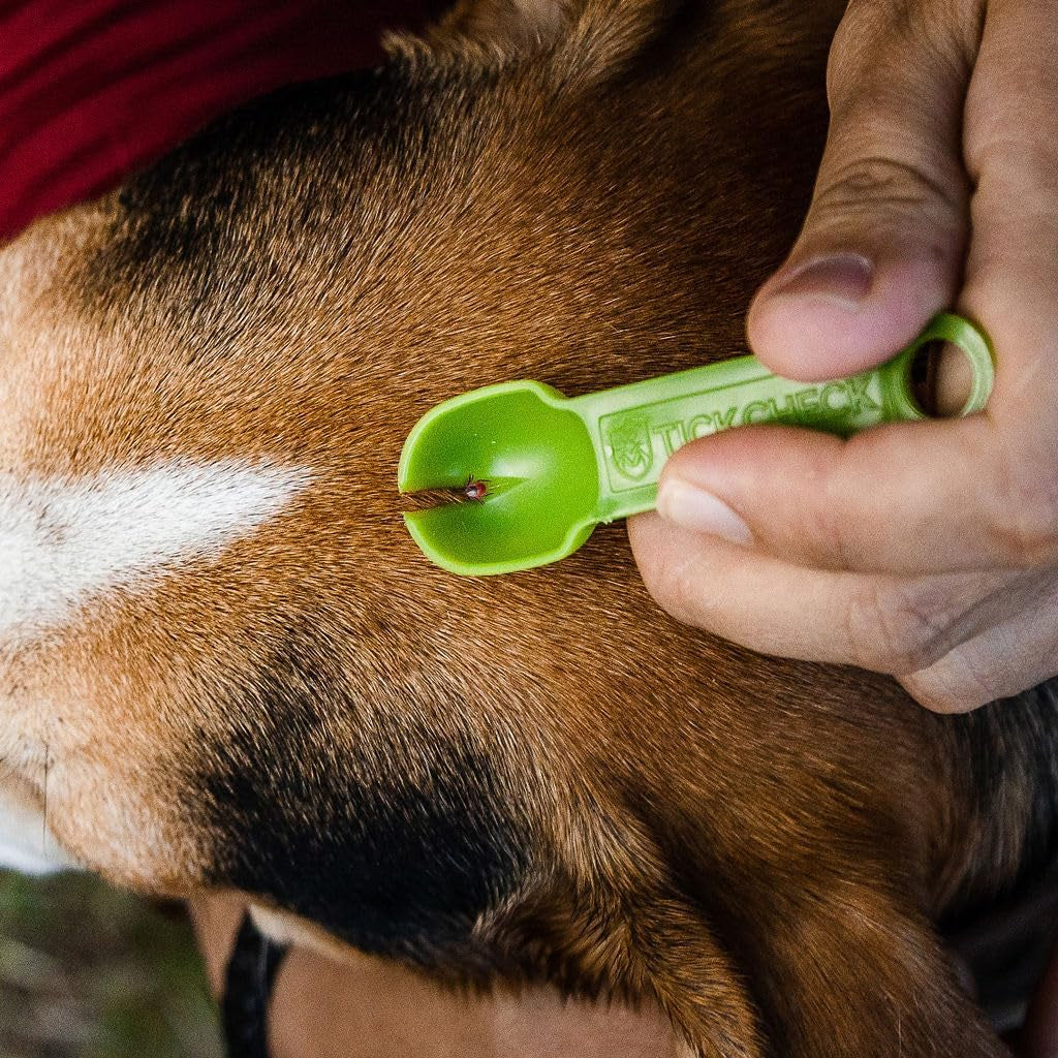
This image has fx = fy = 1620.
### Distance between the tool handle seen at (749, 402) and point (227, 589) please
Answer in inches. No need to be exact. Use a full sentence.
The straight-line distance between the tool handle seen at (749, 402) and point (227, 589) is 3 inches.

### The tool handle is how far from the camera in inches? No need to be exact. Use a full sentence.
The estimated depth of the tool handle from the camera is 9 inches.

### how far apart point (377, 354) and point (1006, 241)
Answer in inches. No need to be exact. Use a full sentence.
Going straight from point (377, 354) to point (1006, 241) covers 4 inches.

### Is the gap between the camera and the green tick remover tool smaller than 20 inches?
yep

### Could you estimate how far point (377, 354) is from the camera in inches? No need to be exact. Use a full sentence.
Seen from the camera, point (377, 354) lies at a depth of 10 inches.

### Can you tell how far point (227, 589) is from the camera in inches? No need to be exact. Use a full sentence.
Measured from the camera, point (227, 589) is 10 inches away.

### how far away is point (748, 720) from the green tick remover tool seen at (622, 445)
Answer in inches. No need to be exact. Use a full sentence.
From the green tick remover tool seen at (622, 445) to point (748, 720) it is 2 inches.

